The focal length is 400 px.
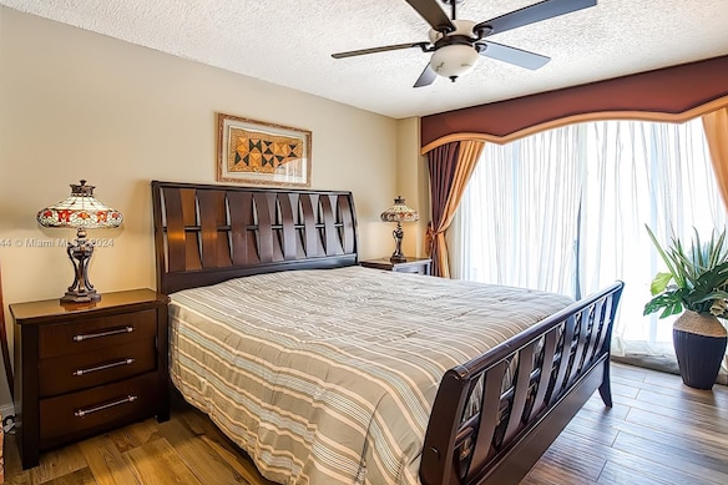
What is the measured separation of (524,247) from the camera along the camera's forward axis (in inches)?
168

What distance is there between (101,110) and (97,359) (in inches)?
64.6

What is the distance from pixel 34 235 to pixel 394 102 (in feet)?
11.1

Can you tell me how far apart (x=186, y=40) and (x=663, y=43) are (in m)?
3.33

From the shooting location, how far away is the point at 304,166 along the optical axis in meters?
3.94

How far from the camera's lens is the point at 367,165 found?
4.68 meters

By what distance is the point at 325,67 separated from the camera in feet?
10.8

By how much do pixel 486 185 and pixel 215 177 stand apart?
2880 mm

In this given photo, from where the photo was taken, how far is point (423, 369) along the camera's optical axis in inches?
54.7

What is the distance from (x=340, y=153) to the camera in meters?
4.36

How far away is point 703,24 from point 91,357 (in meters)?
4.18

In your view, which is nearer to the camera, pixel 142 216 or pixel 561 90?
pixel 142 216

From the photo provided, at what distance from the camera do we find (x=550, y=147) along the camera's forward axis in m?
4.08

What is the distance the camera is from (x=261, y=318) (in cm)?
207

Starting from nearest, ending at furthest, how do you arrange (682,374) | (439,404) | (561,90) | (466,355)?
(439,404), (466,355), (682,374), (561,90)

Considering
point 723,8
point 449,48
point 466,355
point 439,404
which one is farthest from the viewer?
point 723,8

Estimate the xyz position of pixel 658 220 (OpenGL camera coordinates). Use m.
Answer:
(2.53, 0.19, -3.54)

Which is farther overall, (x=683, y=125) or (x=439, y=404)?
(x=683, y=125)

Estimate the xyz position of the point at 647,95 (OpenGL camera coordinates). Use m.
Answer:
(2.38, 1.24, -3.46)

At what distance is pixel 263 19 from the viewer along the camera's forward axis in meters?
2.47

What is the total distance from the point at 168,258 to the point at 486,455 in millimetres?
2426

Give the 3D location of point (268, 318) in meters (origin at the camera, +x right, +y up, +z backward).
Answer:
(-0.50, -0.39, -2.07)
